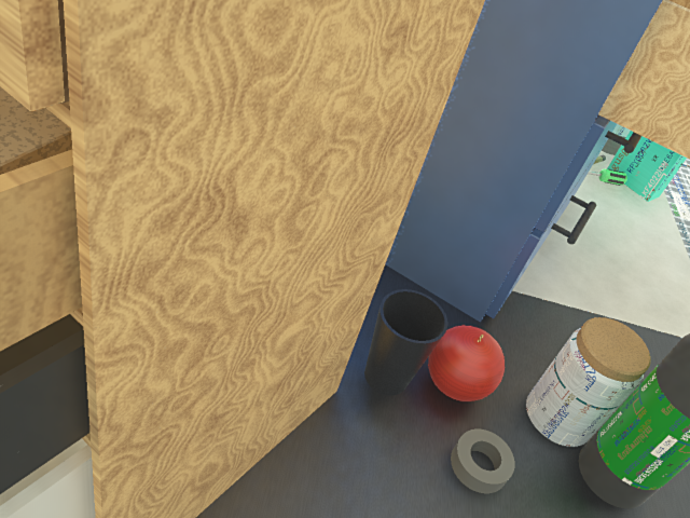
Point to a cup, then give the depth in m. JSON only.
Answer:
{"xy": [398, 351], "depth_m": 0.632}

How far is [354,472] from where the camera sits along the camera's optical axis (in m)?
0.62

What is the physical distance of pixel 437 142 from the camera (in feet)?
2.33

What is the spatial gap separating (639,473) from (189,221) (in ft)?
1.72

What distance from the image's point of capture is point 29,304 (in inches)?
10.32

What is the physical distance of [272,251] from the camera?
14.77 inches

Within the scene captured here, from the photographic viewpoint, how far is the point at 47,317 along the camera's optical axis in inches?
10.85

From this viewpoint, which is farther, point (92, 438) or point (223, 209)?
point (92, 438)

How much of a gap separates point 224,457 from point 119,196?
0.33 meters

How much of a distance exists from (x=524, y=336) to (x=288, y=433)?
1.090 ft

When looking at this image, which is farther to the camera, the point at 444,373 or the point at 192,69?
the point at 444,373

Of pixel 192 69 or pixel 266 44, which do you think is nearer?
pixel 192 69

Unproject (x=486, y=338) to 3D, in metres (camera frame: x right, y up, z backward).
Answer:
(0.147, -0.082, -0.683)

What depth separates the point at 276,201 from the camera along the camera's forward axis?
34.4cm

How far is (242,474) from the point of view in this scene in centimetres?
58.8

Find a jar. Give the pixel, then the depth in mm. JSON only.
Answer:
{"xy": [588, 381], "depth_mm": 628}

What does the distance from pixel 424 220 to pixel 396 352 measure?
19.6cm

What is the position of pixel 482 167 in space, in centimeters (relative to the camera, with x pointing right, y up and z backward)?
(14.5, 9.6, -69.5)

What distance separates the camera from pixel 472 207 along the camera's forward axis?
72.6 centimetres

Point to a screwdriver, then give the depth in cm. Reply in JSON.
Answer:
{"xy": [610, 176], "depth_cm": 109.9}
